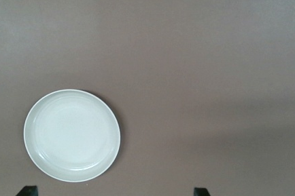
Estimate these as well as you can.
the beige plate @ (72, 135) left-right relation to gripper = left
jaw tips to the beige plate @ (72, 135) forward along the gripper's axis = 38.9 cm
